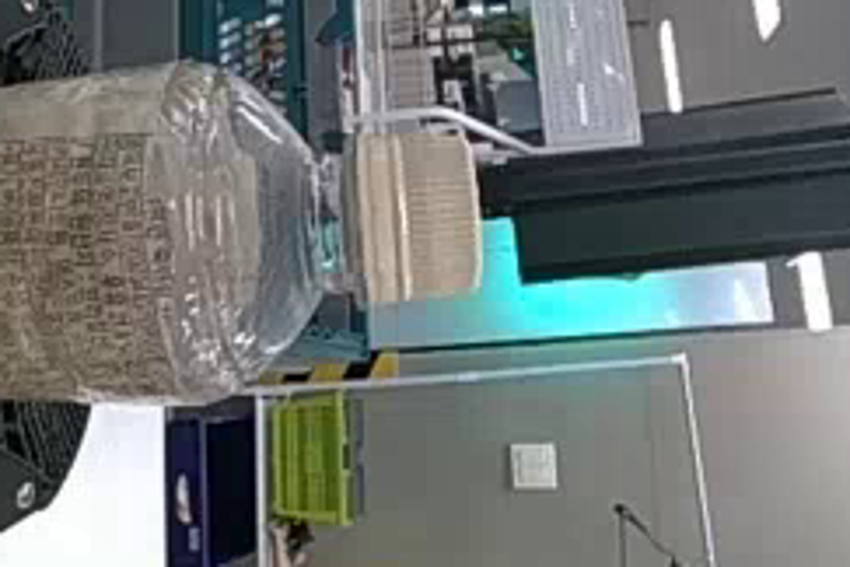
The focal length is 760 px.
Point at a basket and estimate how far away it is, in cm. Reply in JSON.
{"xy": [316, 428], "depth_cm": 198.6}
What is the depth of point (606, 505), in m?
2.09
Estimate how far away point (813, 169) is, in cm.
145.4
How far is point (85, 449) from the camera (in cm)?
62.6
